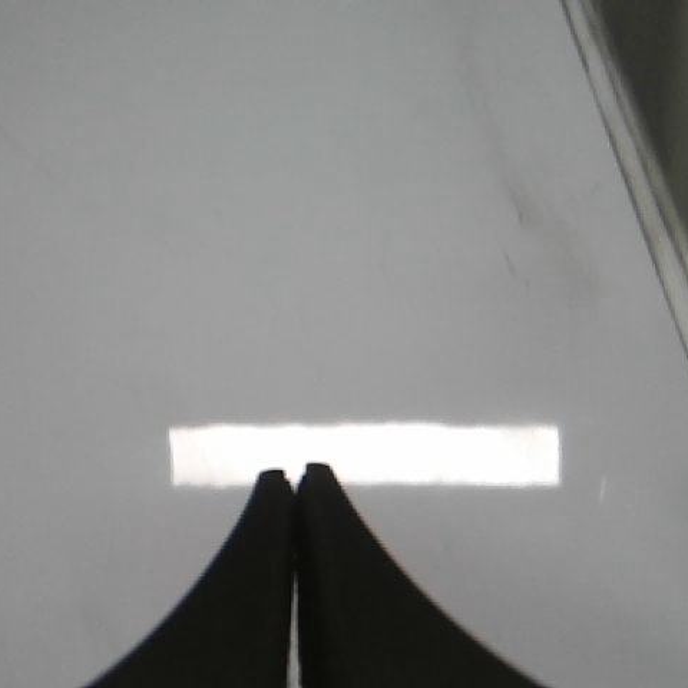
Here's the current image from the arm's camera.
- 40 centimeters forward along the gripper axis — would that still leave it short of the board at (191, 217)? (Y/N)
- N
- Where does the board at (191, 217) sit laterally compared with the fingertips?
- Best guess: 4.4 centimeters to the left.
